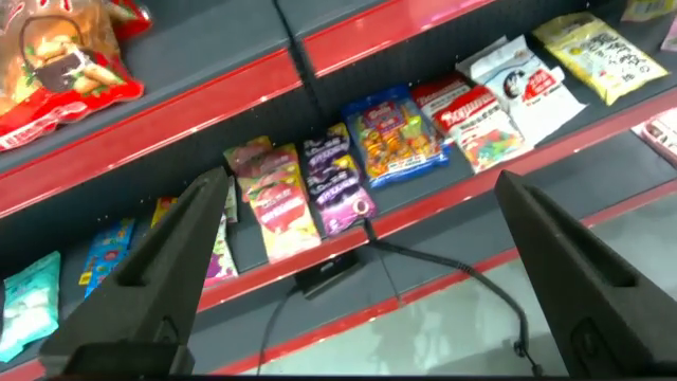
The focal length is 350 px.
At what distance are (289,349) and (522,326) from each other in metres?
0.66

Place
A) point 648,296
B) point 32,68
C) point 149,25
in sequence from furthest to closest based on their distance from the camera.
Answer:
point 149,25
point 32,68
point 648,296

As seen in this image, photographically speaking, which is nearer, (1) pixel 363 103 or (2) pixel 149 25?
(2) pixel 149 25

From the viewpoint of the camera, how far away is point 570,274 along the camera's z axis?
87 millimetres

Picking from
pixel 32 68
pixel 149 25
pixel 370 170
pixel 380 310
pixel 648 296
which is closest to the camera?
pixel 648 296

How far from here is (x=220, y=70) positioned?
0.35 meters

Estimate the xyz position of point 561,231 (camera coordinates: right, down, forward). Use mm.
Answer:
(63, 9, 98)

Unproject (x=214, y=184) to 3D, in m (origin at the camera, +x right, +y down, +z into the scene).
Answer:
(-0.039, -0.005, 0.112)

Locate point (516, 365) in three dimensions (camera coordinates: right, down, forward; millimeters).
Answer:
(479, 443, 935)

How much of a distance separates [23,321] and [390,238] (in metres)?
0.91

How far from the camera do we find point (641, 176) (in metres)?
1.00

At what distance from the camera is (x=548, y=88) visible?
2.313 feet

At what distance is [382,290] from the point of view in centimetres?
101.2

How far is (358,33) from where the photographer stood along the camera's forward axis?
13.90 inches

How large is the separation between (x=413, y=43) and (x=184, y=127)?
0.57m

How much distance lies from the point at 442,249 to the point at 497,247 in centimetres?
15.2

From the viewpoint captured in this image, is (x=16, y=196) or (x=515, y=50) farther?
(x=515, y=50)

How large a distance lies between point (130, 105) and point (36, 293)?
679 mm

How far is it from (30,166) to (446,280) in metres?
0.94

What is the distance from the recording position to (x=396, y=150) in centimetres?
72.1

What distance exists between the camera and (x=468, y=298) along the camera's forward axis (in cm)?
103.4

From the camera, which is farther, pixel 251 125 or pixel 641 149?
pixel 641 149

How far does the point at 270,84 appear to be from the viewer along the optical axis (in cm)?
36.6
